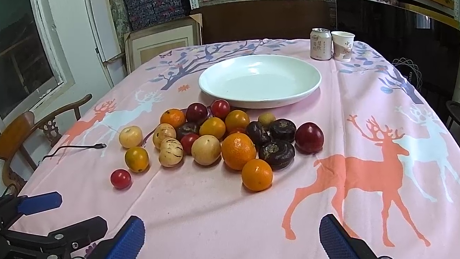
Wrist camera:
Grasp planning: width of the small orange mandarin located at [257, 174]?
roughly 3.7 centimeters
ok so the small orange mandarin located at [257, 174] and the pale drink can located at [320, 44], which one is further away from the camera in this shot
the pale drink can
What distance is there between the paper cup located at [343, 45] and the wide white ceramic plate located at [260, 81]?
roughly 29.6 centimeters
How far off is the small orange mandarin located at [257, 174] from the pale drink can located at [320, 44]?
roughly 49.0 centimeters
